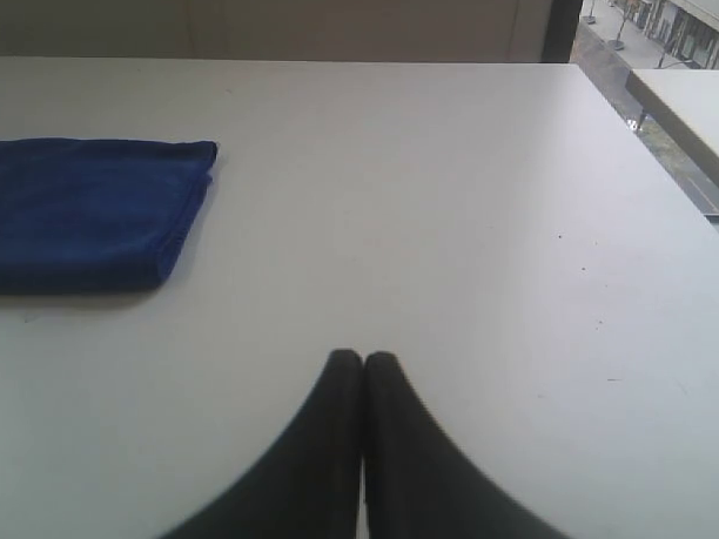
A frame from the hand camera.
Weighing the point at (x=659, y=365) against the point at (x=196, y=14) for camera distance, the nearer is the point at (x=659, y=365).
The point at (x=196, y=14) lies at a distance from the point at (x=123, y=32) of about 11.2 cm.
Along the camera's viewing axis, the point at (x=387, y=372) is 10.7 cm out.
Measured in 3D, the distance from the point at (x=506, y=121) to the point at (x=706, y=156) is 19.8 cm.
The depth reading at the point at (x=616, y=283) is 36.9 cm.
